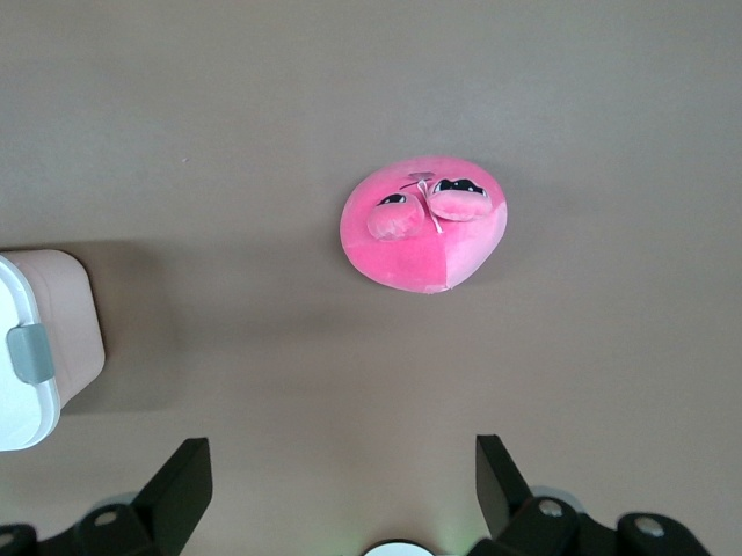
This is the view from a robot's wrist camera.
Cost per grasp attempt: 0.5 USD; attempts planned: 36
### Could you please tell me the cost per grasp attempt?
The cost per grasp attempt is 0.5 USD.

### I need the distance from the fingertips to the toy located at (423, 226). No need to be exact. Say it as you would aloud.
two hundred eighty-eight millimetres

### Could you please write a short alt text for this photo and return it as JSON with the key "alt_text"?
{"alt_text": "A pink plush toy with a face on a plain grey-beige surface, with a lidded container at the left edge and black gripper fingers at the bottom."}

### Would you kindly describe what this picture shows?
The picture shows a round pink plush with a face resting on a plain grey-beige surface, a pale container with a light lid and grey-blue latch partly in view on the left, and the black fingers of a gripper along the bottom edge.

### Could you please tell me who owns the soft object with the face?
I'm sorry, but I can't tell who owns it from the photo.

